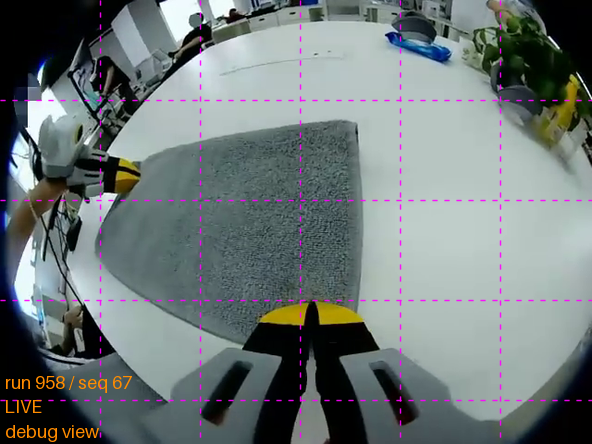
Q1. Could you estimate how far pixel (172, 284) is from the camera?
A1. ~126 mm

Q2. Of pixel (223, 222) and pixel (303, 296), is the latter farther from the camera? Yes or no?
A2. no

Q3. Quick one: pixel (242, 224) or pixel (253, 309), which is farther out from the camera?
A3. pixel (242, 224)

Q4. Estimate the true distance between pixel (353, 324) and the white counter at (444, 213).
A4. ~121 mm

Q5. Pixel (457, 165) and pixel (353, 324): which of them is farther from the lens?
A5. pixel (457, 165)

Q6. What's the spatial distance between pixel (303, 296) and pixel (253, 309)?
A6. ~33 mm

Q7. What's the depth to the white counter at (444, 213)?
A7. ~135 mm

